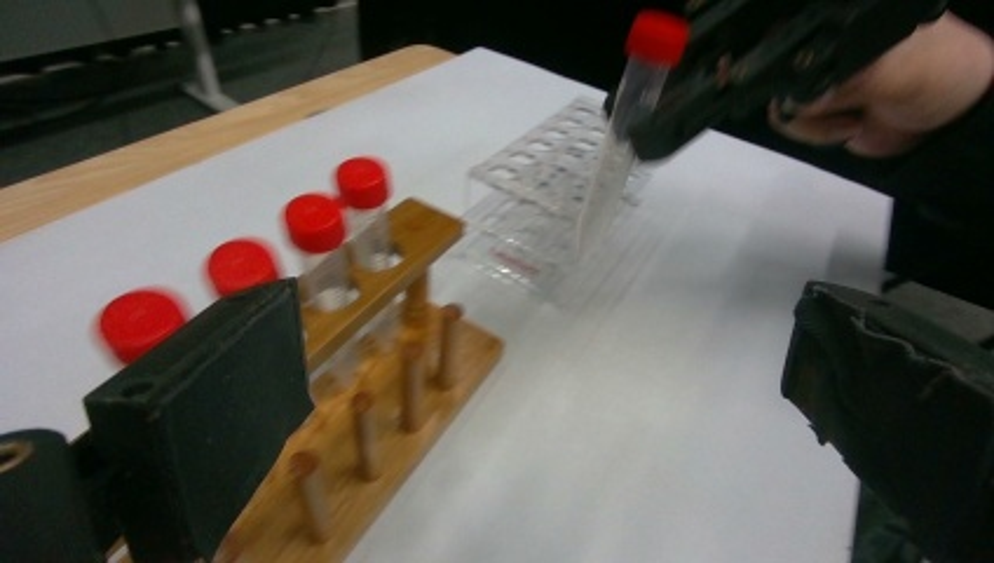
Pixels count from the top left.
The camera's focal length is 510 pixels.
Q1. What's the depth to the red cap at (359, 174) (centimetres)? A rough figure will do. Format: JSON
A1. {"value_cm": 19}

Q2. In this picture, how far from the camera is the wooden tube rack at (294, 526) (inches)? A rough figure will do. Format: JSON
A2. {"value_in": 8}

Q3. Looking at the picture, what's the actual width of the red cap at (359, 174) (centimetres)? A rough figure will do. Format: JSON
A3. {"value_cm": 2}

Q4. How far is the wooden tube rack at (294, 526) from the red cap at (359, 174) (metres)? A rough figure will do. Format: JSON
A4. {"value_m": 0.15}

